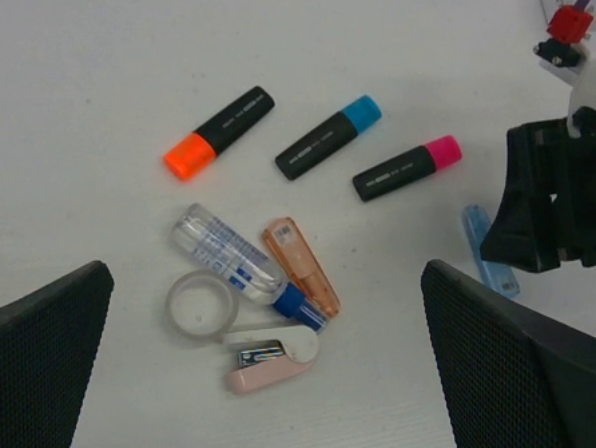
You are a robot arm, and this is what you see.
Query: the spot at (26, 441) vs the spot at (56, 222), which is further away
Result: the spot at (56, 222)
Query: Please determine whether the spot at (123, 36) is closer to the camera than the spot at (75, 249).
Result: no
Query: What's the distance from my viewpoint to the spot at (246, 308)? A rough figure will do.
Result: 38 cm
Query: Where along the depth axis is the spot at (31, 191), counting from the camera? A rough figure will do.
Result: 37 cm
